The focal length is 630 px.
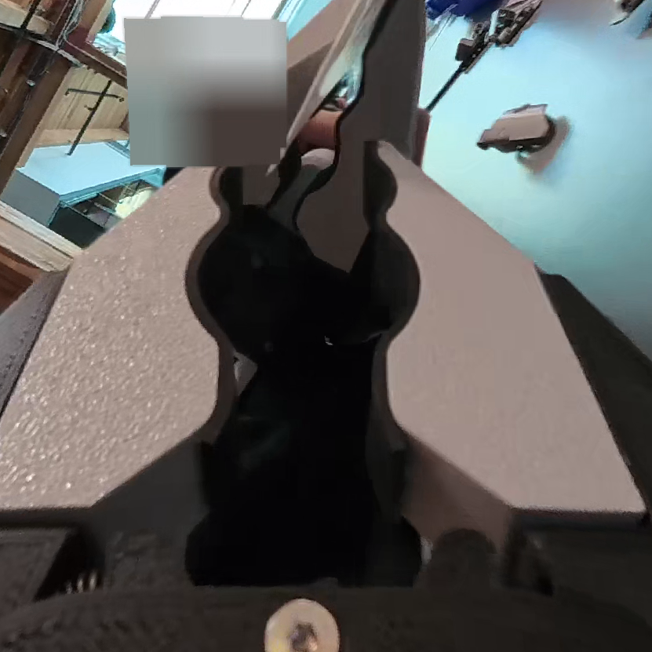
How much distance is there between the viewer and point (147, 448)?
0.235 feet

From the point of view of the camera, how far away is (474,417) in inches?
3.01

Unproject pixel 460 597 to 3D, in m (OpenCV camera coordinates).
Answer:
(0.011, 0.021, 0.058)

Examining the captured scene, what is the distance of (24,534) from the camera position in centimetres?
6.5

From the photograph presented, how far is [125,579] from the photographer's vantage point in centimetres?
6.2

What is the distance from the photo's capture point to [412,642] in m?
0.056

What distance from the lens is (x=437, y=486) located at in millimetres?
74

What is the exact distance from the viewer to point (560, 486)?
0.231ft

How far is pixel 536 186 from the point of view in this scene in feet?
0.844

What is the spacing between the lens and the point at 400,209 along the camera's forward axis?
0.347 feet
